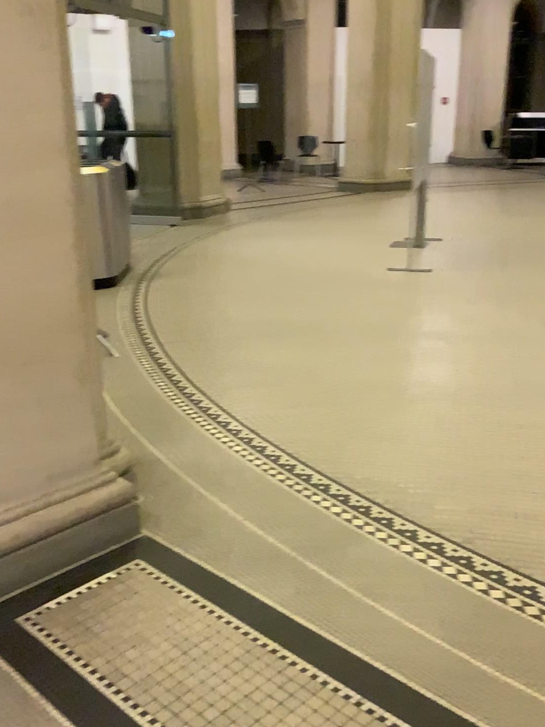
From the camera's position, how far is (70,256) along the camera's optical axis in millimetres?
2650

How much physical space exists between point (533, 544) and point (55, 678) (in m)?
1.73

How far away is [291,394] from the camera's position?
4418 millimetres

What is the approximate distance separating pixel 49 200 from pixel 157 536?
4.18ft

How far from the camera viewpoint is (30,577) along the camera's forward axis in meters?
2.66

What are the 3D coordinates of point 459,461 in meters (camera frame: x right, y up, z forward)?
(0.84, -0.44, 3.56)

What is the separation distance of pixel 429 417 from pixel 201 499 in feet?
4.57

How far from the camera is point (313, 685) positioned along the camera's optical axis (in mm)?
2181

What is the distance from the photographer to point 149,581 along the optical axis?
2690mm

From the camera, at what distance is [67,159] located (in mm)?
2556

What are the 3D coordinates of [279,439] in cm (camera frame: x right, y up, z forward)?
(4, -37, 384)

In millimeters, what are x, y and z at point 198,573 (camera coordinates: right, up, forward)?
(-258, -729, 2723)

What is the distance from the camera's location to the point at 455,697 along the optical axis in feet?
6.97

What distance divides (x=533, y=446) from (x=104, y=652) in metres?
2.25

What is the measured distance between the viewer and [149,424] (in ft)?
13.3

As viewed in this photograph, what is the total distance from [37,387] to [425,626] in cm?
148

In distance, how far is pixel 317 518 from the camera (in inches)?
122
